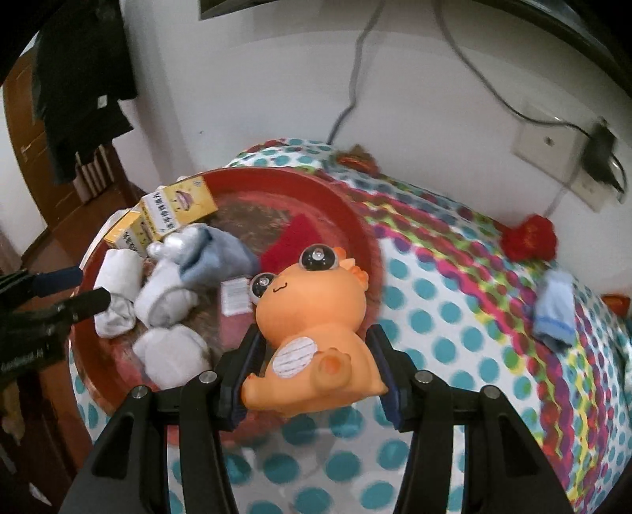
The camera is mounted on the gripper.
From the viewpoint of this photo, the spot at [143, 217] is 22.6 cm away.
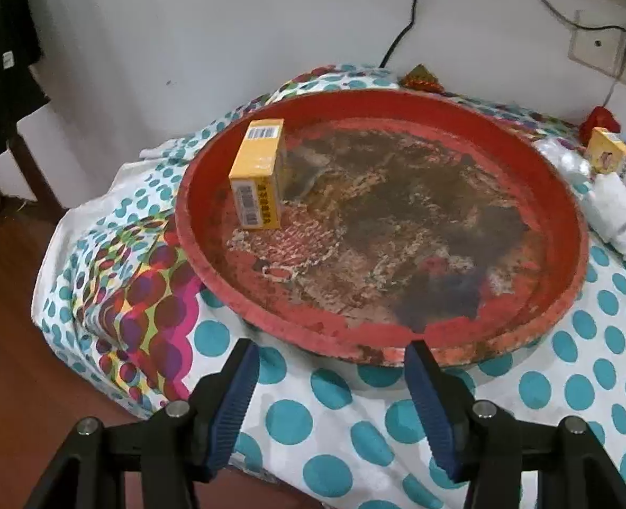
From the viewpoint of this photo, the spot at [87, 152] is 84.6 cm away.
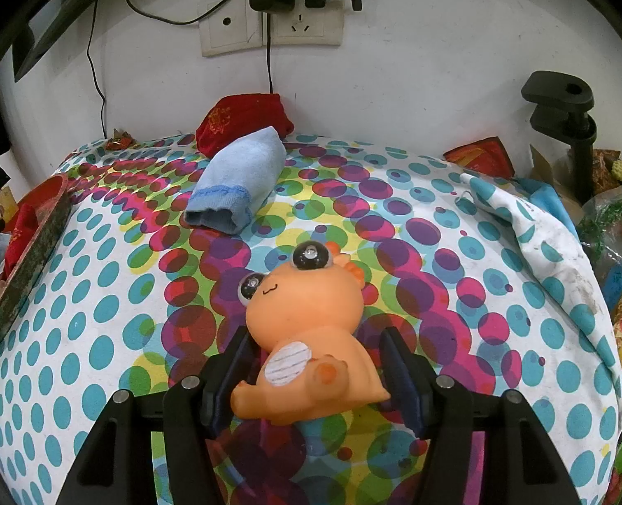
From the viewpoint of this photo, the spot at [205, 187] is 17.2 cm away.
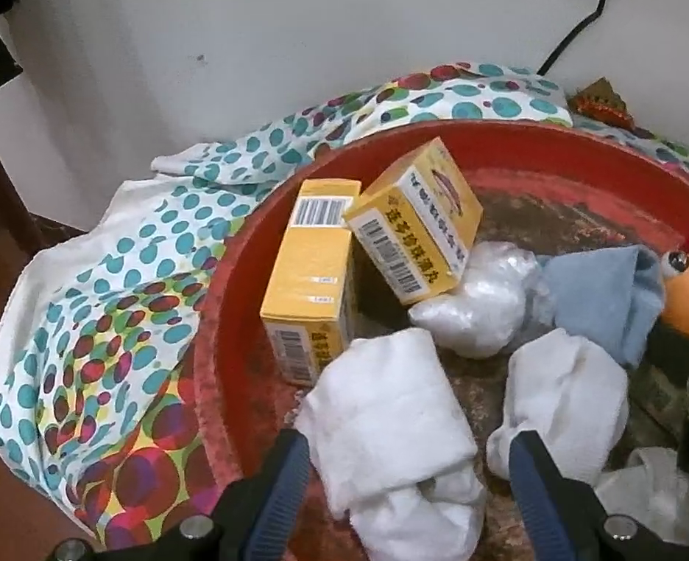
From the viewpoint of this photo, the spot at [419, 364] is 15.0 cm away.
